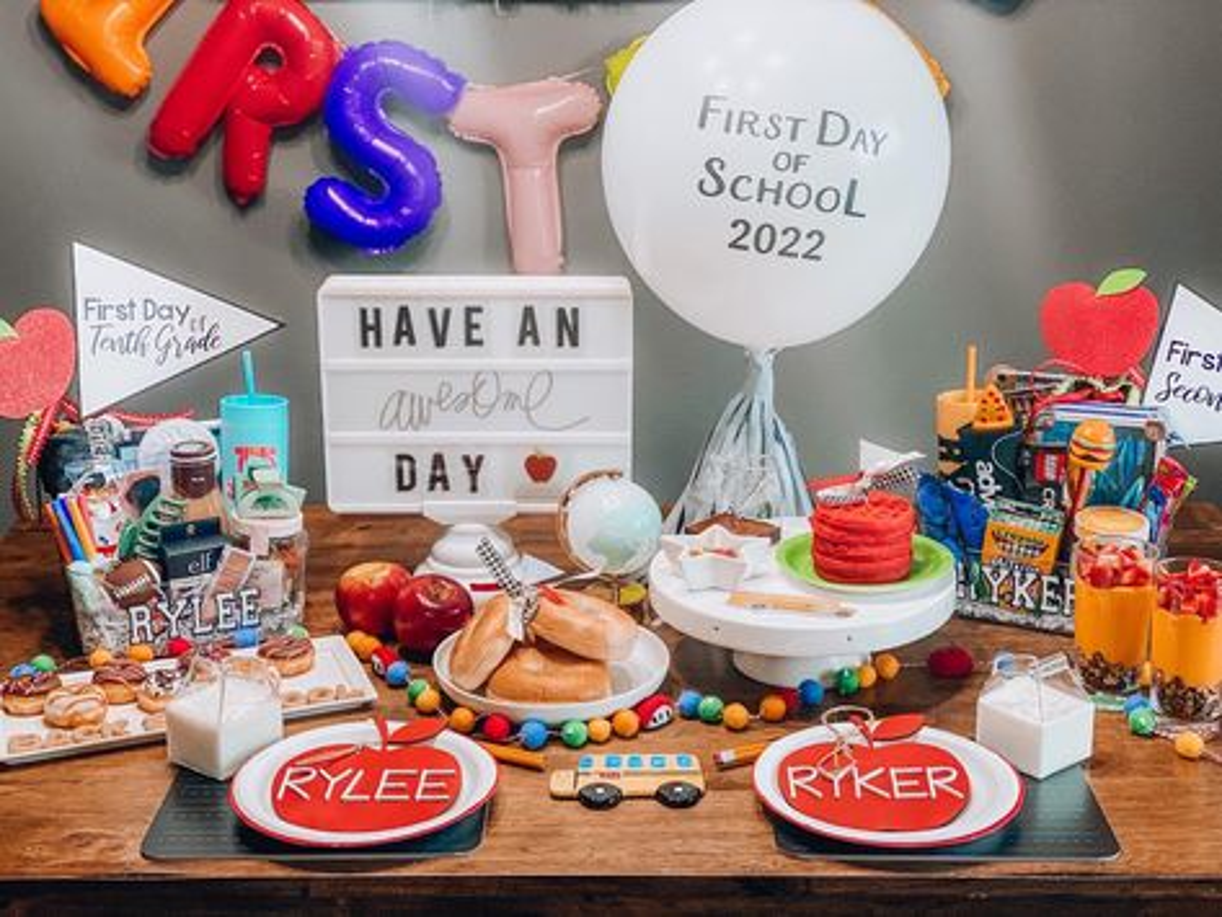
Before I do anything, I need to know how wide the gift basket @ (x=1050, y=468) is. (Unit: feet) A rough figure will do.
around 1 ft
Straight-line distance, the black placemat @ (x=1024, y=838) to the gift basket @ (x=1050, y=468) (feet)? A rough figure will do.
around 2 ft
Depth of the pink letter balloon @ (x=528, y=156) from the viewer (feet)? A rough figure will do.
around 12 ft
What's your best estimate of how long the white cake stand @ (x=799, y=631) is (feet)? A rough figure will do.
around 1 ft
